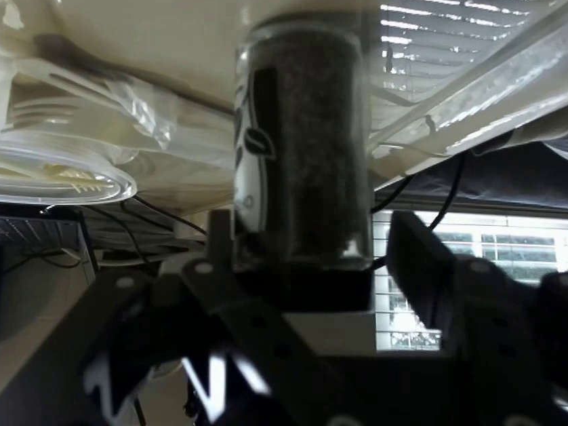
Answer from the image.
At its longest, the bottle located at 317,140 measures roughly 7.7 cm.
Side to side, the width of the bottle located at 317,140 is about 4.0 cm.
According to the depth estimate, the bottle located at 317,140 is 14.3 cm from the camera.
